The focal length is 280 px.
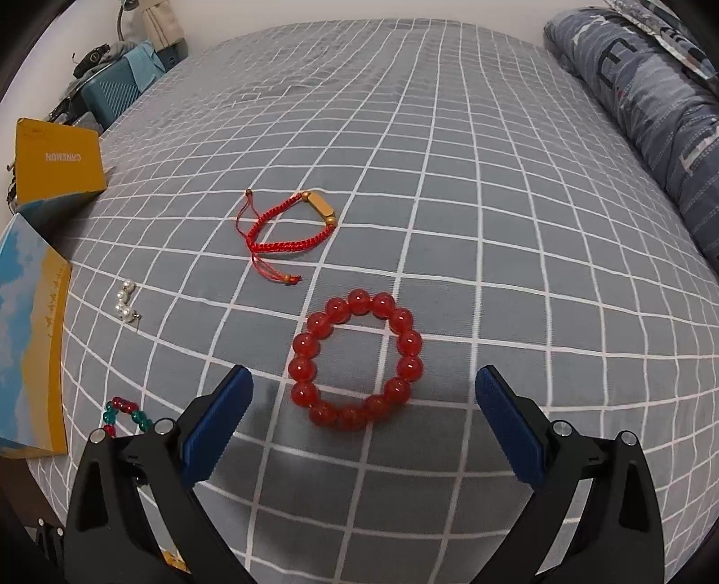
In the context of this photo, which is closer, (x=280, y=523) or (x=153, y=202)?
(x=280, y=523)

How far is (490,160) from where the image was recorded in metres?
0.238

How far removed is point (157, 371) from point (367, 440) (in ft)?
0.466

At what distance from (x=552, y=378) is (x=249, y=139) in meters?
0.379

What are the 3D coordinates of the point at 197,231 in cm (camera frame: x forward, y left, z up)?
(19.9, 14.5, 5.2)

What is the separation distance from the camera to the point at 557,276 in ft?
0.533

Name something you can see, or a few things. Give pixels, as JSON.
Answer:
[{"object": "red round-bead bracelet", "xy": [357, 359]}]

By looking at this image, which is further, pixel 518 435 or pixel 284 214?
pixel 284 214

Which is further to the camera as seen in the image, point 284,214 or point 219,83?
point 219,83

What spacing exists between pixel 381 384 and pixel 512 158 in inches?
10.39

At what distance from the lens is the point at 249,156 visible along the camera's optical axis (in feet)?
0.842

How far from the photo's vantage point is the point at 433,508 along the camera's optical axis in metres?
0.103

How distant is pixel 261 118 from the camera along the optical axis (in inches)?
12.40

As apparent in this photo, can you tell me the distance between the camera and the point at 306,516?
4.04 inches

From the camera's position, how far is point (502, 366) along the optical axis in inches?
5.38

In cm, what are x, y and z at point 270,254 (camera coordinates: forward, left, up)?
(18.0, 6.7, 2.6)

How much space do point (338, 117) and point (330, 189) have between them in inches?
6.31

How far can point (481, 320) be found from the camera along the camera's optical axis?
0.495 ft
